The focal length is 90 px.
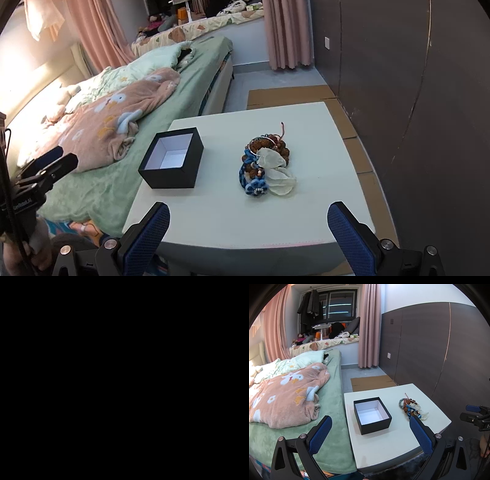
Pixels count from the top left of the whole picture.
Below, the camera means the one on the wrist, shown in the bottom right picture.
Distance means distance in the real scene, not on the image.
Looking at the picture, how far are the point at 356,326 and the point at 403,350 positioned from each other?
4.019ft

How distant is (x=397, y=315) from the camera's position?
1.017 metres

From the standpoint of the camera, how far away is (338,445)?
0.247 metres

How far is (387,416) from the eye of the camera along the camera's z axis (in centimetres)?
30.2

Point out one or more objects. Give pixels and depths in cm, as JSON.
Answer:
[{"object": "bed", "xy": [333, 394], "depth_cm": 47.0}]

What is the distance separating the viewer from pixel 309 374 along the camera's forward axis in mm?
527

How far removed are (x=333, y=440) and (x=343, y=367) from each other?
177.6 cm

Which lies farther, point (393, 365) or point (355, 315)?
point (355, 315)

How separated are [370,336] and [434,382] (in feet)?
4.389

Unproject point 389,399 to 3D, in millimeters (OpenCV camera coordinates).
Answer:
(96, 51, 454)

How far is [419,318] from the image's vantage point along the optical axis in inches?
27.04

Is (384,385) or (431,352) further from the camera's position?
(384,385)

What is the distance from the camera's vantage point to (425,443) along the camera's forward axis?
0.063 meters

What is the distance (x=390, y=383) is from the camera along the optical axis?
1.467 metres

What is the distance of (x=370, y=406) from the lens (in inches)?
15.03

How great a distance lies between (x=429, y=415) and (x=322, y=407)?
497mm

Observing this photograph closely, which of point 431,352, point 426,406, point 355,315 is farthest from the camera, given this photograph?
point 355,315

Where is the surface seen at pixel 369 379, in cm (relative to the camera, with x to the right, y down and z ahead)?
(-1.1, -15.2, 154.9)
